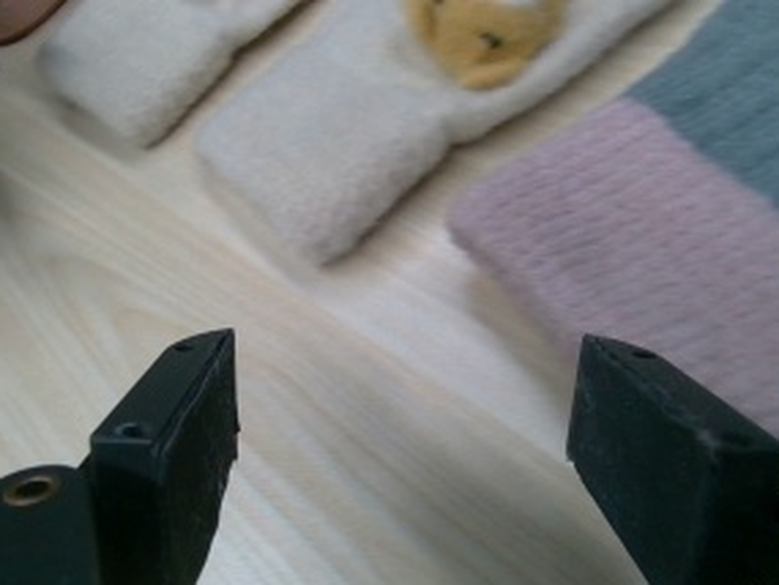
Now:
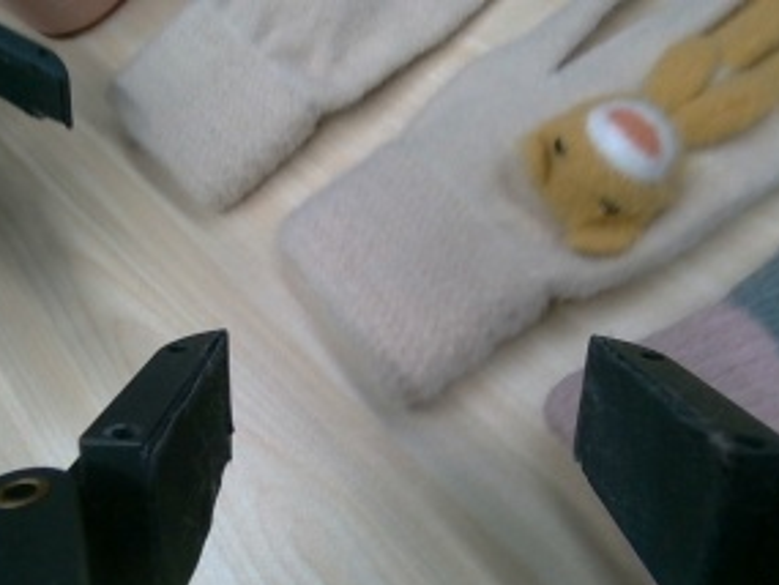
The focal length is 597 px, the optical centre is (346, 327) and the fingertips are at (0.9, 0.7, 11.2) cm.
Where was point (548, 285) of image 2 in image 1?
[442, 120]
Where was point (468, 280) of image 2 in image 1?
[365, 129]
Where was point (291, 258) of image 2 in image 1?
[205, 158]
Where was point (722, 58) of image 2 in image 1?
out of view
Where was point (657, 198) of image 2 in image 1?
[537, 24]
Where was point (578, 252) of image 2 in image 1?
[469, 88]
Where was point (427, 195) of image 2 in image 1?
[326, 76]
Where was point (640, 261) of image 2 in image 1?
[532, 85]
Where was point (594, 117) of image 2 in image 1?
out of view
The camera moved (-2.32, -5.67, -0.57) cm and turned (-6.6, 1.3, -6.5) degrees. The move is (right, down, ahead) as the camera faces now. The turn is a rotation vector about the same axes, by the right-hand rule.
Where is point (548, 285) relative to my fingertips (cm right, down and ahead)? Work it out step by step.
In image 1: (442, 120)
Lens distortion: small
Corrected for the turn = (442, 120) rotated by (6.6, -1.3, 6.5) degrees = (460, 53)
Parallax in y = 53 − 285 = -232 px
Pixels from centre = 53 − 327 = -274 px
Depth = (focal length × move down − pixels from centre × move ahead) / parallax = (597 × (-5.67) − (-274) × (-0.57)) / (-232) = (-3384.99 − 156.18) / (-232) = -3541.17 / (-232) = 15.3 cm
Right of the camera = (x − centre x) × depth / focal length = (548 − 346) × 15.3 / 597 = 5.2 cm
Down from the camera = (y − centre y) × depth / focal length = (285 − 327) × 15.3 / 597 = -1.1 cm
Offset = (right, down, depth) − fingertips = (5.2, -1.1, 15.3) − (0.9, 0.7, 11.2) = (4.3, -1.8, 4.1) cm
Between the fingers? no
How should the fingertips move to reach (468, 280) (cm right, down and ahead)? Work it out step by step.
In image 1: (365, 129)
Lens distortion: small
Corrected for the turn = (365, 129) rotated by (6.6, -1.3, 6.5) degrees = (379, 53)
Parallax in y = 53 − 280 = -227 px
Pixels from centre = 53 − 327 = -274 px
Depth = (focal length × move down − pixels from centre × move ahead) / parallax = (597 × (-5.67) − (-274) × (-0.57)) / (-227) = (-3384.99 − 156.18) / (-227) = -3541.17 / (-227) = 15.6 cm
Right of the camera = (x − centre x) × depth / focal length = (468 − 346) × 15.6 / 597 = 3.2 cm
Down from the camera = (y − centre y) × depth / focal length = (280 − 327) × 15.6 / 597 = -1.2 cm
Offset = (right, down, depth) − fingertips = (3.2, -1.2, 15.6) − (0.9, 0.7, 11.2) = (2.3, -1.9, 4.4) cm
Between the fingers? no
